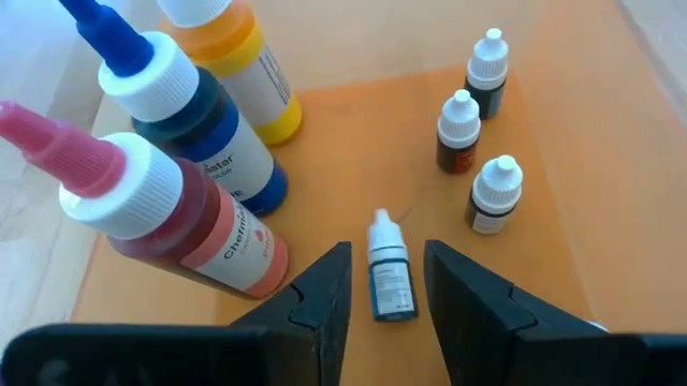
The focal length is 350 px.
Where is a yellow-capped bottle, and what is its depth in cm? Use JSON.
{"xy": [213, 27], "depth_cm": 13.6}
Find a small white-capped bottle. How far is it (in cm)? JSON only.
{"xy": [497, 186], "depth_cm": 12.8}
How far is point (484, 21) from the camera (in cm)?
21.9
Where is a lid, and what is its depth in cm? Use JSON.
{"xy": [458, 121], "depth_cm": 14.6}
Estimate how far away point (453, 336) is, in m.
0.08
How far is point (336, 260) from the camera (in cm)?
8.9
